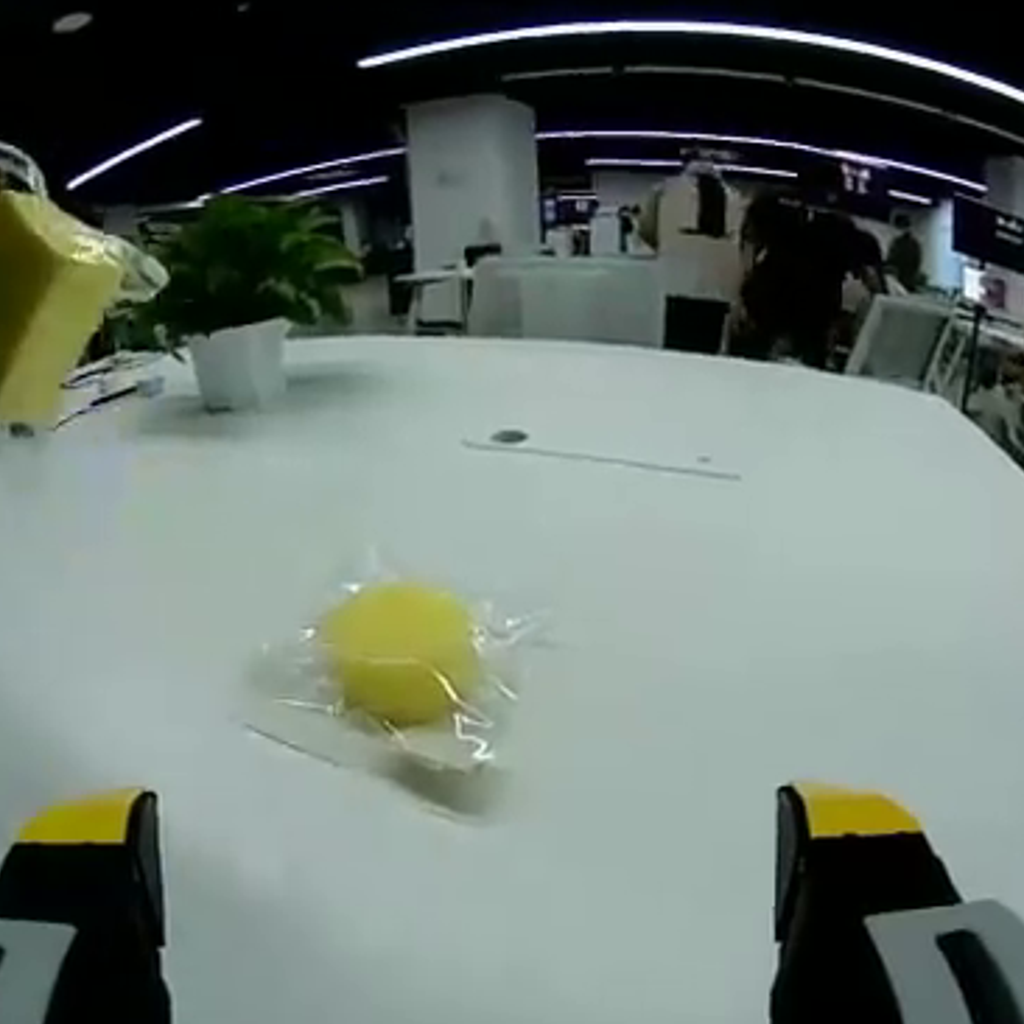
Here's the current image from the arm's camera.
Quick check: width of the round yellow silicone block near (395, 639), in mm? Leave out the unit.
69
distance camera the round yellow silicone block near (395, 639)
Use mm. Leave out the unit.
280
